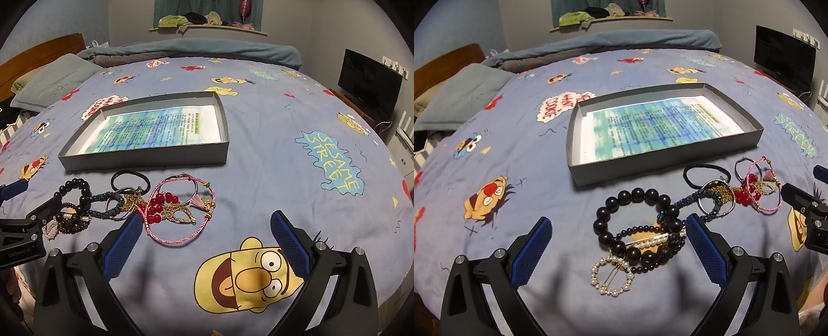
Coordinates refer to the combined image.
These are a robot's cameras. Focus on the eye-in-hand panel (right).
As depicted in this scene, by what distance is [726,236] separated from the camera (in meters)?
0.135

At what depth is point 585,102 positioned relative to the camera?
0.313 meters

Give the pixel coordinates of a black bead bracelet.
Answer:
(634, 194)

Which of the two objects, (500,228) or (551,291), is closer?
(551,291)

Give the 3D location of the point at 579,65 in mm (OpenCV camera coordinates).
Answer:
(-203, -501, 684)

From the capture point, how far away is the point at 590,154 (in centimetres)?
24.0

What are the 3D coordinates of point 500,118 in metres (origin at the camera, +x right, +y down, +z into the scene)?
(-0.360, -0.151, 0.386)

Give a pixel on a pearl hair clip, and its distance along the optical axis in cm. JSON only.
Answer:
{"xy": [611, 276], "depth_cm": 13.0}

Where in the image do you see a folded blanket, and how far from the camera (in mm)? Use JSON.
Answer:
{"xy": [619, 44], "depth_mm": 897}

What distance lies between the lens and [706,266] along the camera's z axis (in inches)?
2.86

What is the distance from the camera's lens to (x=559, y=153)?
254 mm

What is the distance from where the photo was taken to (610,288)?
0.121 meters

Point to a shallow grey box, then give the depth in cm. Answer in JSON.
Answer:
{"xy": [575, 135], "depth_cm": 26.0}

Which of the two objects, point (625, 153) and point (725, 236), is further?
point (625, 153)

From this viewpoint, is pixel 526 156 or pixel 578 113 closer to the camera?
pixel 526 156

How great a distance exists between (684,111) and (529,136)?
1.021ft

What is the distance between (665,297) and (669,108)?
306mm

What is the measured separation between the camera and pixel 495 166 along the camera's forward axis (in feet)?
0.825

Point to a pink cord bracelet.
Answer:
[767,208]

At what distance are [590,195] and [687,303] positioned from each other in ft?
0.519

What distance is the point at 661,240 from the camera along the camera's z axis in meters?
0.147

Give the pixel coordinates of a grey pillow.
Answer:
(465, 95)

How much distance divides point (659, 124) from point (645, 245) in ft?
0.655
